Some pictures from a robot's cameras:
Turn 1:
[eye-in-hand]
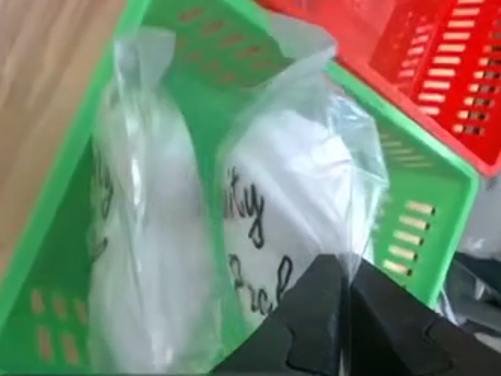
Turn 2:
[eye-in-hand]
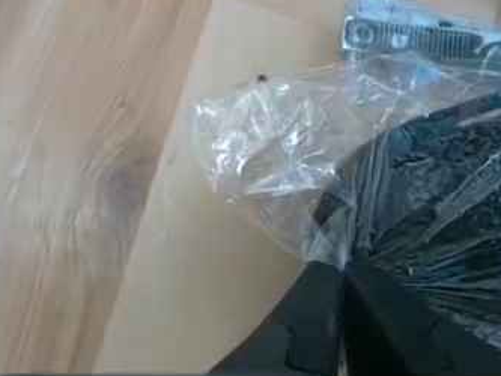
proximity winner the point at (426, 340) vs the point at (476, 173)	point at (426, 340)
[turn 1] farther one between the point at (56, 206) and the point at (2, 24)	point at (2, 24)
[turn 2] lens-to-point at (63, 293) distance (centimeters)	13.4
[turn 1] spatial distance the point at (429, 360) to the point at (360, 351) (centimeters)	2.4
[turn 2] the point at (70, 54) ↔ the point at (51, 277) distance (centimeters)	6.1
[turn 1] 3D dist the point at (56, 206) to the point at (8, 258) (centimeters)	6.7
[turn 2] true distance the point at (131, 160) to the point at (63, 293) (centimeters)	4.0
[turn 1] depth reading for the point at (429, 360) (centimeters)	5.9
